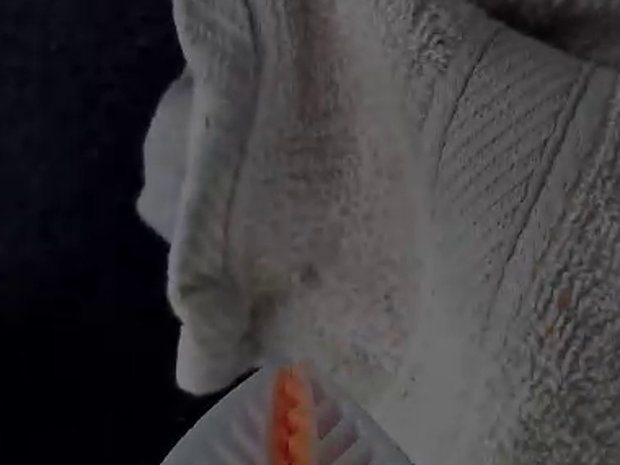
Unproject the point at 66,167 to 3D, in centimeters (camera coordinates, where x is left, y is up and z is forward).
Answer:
(7.4, 2.0, 26.8)

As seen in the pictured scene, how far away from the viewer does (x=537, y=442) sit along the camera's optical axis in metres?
0.152

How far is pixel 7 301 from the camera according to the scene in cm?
27.1

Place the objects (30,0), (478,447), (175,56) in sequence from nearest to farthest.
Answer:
(478,447)
(175,56)
(30,0)

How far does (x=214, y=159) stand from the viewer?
0.165m

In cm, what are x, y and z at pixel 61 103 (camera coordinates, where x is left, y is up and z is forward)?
(7.8, 4.1, 27.5)

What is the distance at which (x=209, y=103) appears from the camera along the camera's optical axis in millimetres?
160

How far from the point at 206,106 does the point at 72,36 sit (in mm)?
137

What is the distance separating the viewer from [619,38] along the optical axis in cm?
16.2

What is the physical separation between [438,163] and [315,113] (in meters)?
0.025

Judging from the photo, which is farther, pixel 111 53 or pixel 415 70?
pixel 111 53

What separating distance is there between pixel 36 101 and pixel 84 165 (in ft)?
0.118

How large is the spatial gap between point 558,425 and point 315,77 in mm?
78

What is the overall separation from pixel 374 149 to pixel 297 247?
25 millimetres

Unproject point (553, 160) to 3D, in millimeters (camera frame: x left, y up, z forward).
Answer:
(-43, 13, 153)

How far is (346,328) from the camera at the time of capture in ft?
0.589

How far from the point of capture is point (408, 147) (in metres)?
0.166

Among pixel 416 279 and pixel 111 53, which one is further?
pixel 111 53

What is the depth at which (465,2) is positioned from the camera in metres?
0.163

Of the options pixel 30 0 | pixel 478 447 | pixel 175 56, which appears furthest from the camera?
pixel 30 0

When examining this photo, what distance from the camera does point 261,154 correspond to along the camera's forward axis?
0.169m
